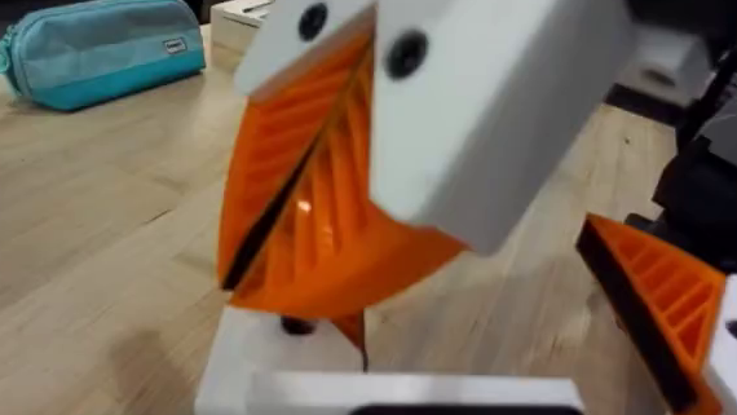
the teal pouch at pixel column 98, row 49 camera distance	50.8 centimeters
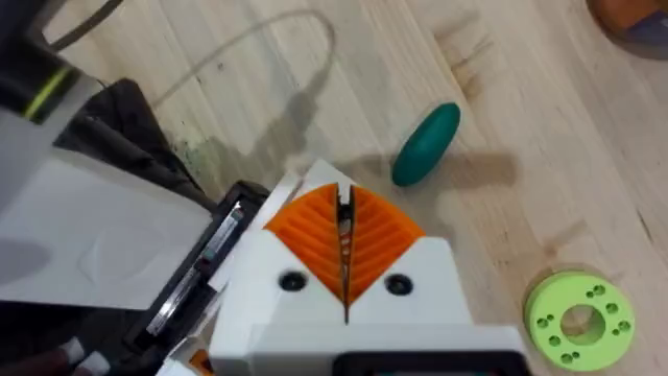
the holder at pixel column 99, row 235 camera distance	15.4 centimeters
